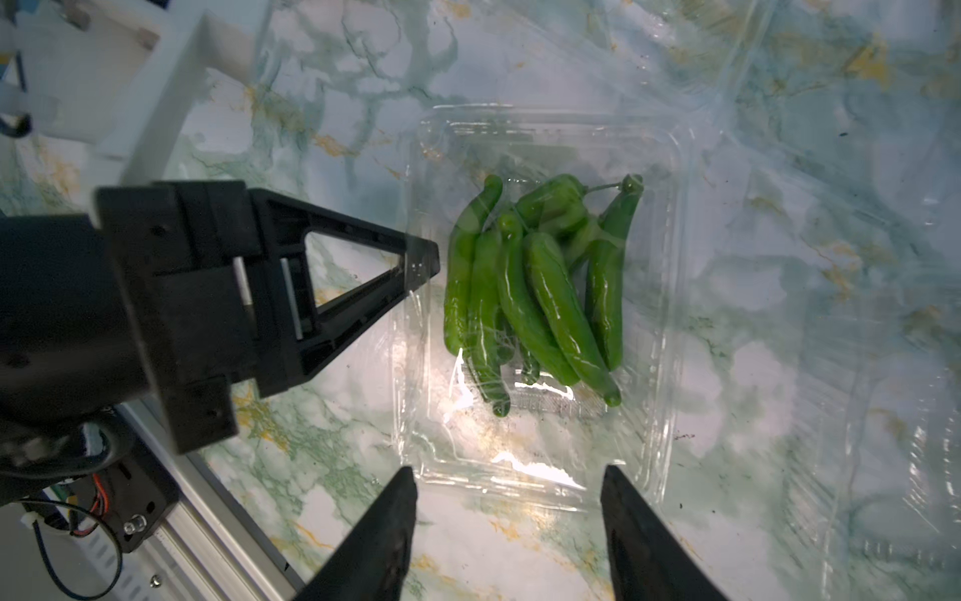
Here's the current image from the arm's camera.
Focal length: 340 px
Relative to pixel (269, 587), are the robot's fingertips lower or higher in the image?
The robot's fingertips are higher in the image.

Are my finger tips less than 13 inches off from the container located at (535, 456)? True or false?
True

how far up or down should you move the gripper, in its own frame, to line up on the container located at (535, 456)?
Go 96 millimetres down.

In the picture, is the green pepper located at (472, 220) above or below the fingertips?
The green pepper located at (472, 220) appears above the fingertips in the picture.

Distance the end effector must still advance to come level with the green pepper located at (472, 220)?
Still 124 millimetres.

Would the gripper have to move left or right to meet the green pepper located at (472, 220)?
Should be left.

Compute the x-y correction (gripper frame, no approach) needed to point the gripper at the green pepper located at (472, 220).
You'd move 15 millimetres left and 39 millimetres up.

